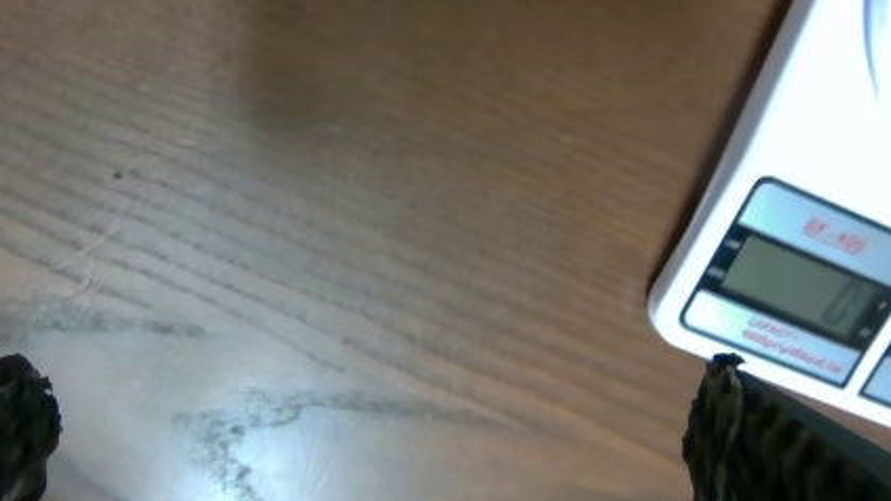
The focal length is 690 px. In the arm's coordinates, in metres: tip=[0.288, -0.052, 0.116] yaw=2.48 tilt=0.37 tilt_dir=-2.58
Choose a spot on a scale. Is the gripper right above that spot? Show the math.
Scale: at (854, 271)
Spot straight below the gripper: (327, 227)
Gap right in the picture ~ 0.168 m
Gap up in the picture ~ -0.012 m
Picture right, in the arm's axes = (cos(yaw), sin(yaw)) = (cos(2.48), sin(2.48)) = (-0.789, 0.614)
Picture up, in the arm's axes = (-sin(yaw), cos(yaw)) = (-0.614, -0.789)
Move = gap right * picture right + gap up * picture up = 0.168 * (-0.789, 0.614) + (-0.012) * (-0.614, -0.789) = (-0.125, 0.113) m
New position = tip + move = (0.288, -0.052) + (-0.125, 0.113) = (0.163, 0.061) m
Length of the move = sqrt((-0.125)**2 + 0.113**2) = 0.169 m
Lined up (within 0.02 m)? 0.169 >= 0.02, so no
